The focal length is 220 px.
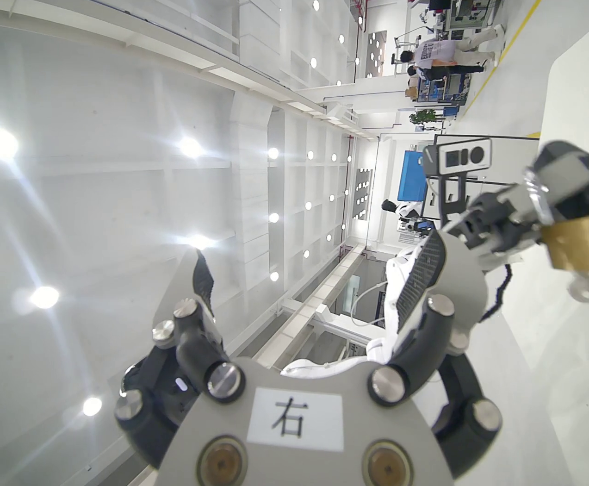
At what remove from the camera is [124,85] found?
2435 millimetres

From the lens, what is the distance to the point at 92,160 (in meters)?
2.341

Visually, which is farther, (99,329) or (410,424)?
(99,329)

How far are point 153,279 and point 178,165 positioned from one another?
170.5 centimetres

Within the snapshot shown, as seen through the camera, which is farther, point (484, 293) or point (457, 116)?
point (457, 116)

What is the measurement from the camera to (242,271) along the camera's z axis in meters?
4.356

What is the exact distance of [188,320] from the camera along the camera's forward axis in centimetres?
9.1

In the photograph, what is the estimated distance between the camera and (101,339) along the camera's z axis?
2814 millimetres

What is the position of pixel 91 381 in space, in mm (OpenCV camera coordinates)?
(-2542, 1744, 2710)

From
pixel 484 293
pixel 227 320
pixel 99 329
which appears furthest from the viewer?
pixel 227 320

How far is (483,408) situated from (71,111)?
3.457 m

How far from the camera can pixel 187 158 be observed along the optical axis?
3215mm

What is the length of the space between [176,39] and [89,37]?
83.7 cm

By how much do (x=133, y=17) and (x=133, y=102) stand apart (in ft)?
3.145

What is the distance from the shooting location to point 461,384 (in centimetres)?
7.5

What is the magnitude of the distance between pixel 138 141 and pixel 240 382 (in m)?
3.537

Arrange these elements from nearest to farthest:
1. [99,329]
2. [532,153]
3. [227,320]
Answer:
[532,153], [99,329], [227,320]

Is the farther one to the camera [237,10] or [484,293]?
[237,10]

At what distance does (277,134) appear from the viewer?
4.628 m

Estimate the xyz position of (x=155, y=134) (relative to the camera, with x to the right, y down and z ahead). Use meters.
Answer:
(-1.831, -1.452, 2.830)

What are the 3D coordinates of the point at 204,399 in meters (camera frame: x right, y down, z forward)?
(-0.027, 0.047, 0.068)

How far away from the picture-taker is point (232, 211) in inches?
161.19

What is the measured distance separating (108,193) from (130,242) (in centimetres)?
66.2
